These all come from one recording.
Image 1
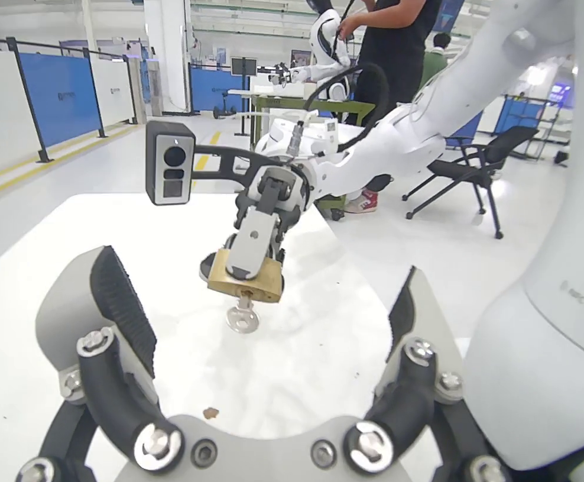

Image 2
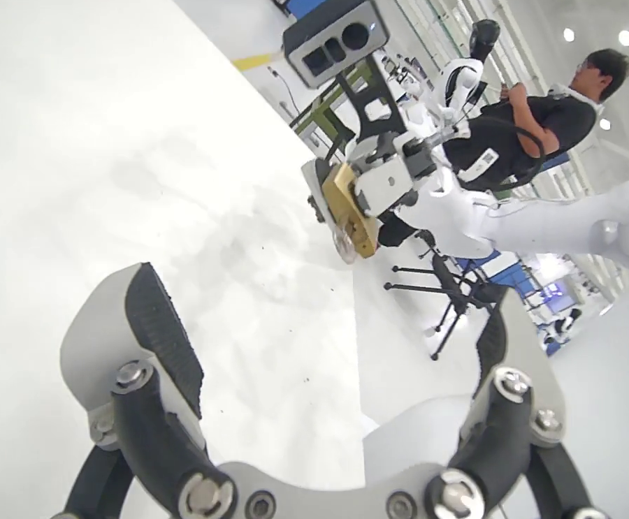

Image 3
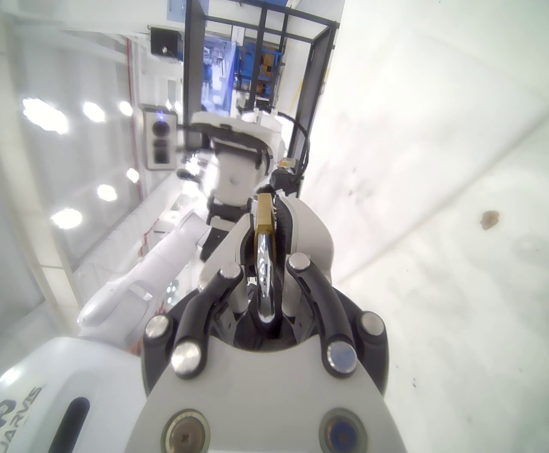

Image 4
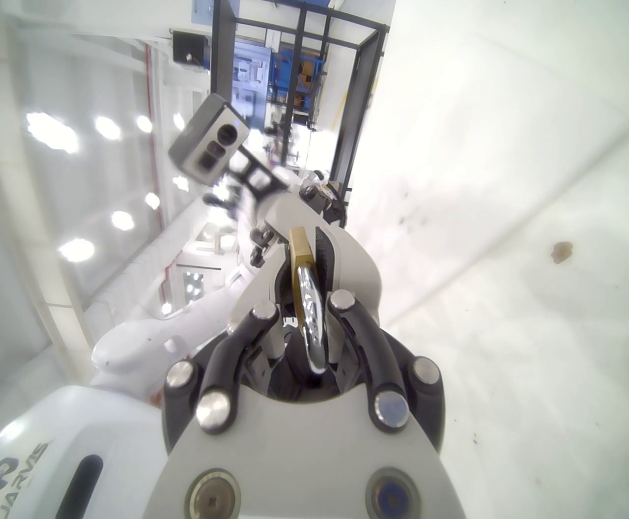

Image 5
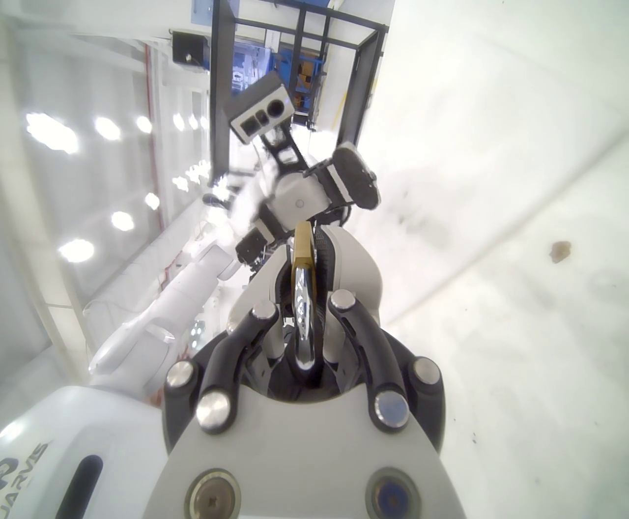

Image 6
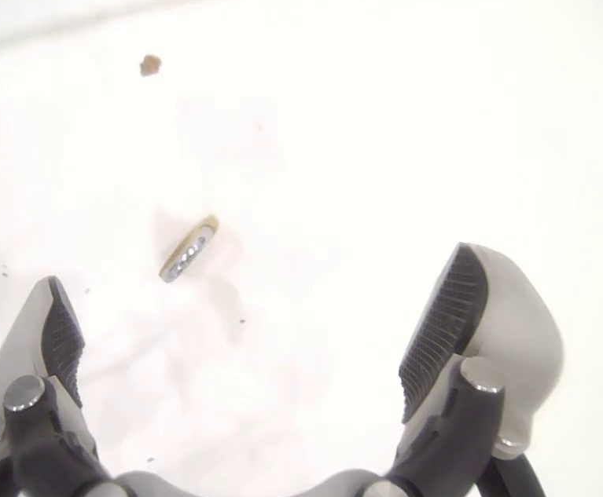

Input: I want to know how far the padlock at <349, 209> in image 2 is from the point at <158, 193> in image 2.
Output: 21.8 centimeters
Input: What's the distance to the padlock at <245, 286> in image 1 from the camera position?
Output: 16.6 centimeters
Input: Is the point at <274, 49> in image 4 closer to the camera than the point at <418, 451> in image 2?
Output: no
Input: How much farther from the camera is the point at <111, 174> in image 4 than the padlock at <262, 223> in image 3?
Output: 356.7 centimeters
